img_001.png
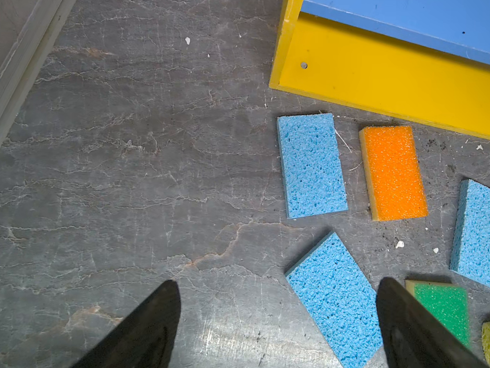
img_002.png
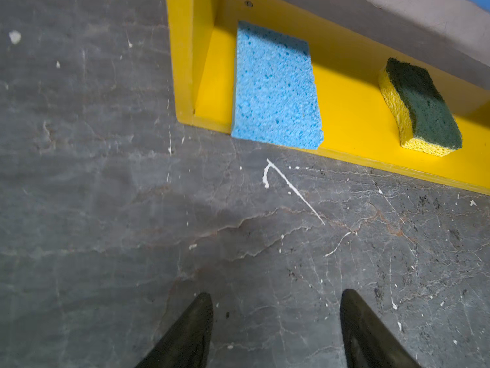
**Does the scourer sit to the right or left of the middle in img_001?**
Right

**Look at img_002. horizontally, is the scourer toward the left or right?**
Right

